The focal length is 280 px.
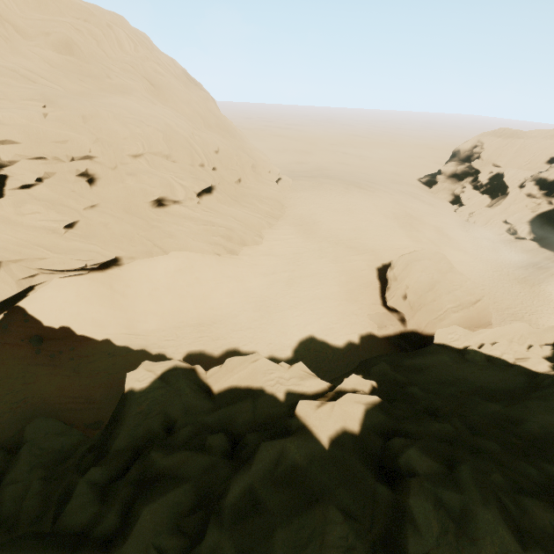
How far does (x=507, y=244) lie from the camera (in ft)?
148

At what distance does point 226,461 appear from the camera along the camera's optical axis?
5999mm

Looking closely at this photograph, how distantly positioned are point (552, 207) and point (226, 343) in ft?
193

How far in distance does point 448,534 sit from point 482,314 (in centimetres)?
2661

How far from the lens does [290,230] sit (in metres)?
33.6

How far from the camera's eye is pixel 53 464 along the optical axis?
1123cm

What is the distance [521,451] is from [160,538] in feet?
29.9

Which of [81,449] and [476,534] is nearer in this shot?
[476,534]

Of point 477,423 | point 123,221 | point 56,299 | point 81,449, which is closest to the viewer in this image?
point 477,423

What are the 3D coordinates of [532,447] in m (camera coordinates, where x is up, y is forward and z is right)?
(-4.87, 8.01, 7.31)

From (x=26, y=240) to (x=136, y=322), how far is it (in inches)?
345

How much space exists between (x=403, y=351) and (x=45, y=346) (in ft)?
88.4

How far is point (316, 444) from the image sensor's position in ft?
17.6

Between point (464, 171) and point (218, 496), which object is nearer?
point (218, 496)

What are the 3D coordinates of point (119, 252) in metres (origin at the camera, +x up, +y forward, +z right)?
(1.88, 21.98, -12.30)

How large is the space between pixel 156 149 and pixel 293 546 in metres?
27.1

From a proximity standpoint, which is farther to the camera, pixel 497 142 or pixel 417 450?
pixel 497 142

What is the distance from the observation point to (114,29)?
25998mm

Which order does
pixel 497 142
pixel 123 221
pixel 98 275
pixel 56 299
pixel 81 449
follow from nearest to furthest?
1. pixel 81 449
2. pixel 56 299
3. pixel 98 275
4. pixel 123 221
5. pixel 497 142

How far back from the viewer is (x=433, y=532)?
4549mm

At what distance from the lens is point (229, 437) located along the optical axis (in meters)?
6.91

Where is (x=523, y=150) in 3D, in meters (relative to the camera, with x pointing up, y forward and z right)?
(27.24, 60.66, 53.26)

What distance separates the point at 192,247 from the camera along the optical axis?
25.6 metres
